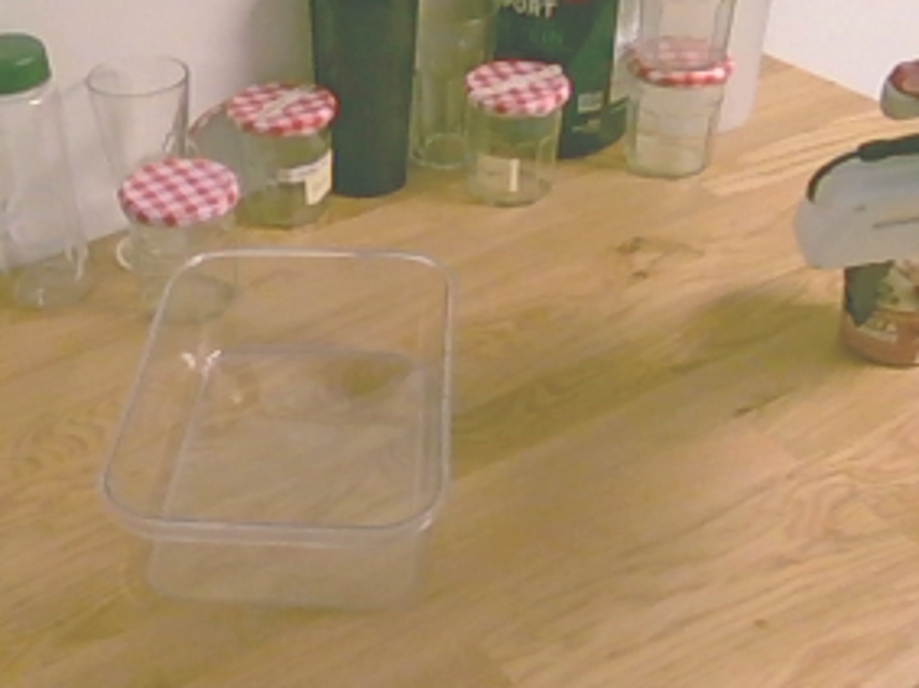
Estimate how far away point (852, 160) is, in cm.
66.5
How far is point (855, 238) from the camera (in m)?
0.708
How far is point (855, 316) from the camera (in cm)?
80.5
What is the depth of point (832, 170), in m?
0.673
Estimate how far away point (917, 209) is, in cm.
69.2
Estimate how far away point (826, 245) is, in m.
0.711
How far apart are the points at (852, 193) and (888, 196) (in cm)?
1.9
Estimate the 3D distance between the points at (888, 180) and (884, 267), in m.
0.099
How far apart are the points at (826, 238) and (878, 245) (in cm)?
3.6
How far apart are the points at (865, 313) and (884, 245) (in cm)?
9.6
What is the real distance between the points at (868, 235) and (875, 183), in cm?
4.4
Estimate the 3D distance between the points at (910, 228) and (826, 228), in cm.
5.0
